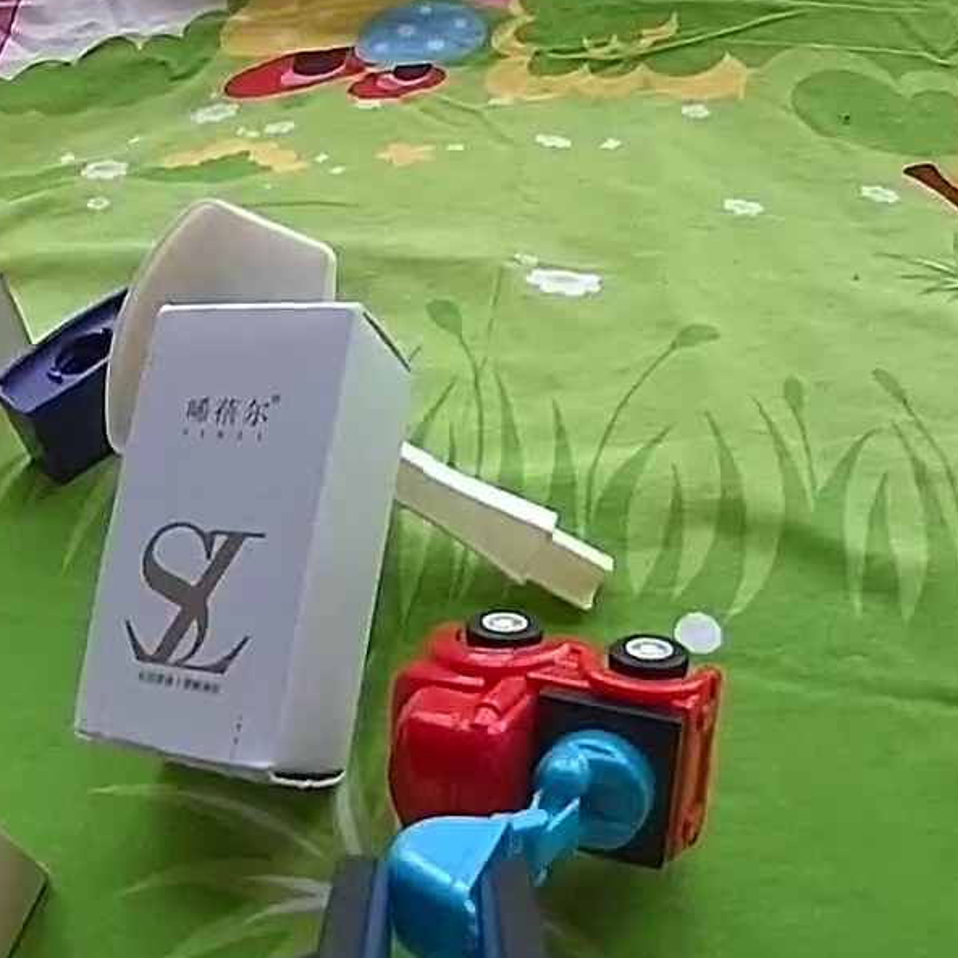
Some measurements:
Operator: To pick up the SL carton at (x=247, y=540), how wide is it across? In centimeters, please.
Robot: Approximately 5.0 centimeters.
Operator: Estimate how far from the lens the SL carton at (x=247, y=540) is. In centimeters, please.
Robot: It's 16.5 centimeters away.
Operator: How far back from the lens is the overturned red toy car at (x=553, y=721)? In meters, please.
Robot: I'd say 0.149 meters.
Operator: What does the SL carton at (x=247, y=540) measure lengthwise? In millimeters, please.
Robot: I'd guess 83 millimeters.
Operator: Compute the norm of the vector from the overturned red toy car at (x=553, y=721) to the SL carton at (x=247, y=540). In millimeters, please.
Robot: 59 millimeters or so.
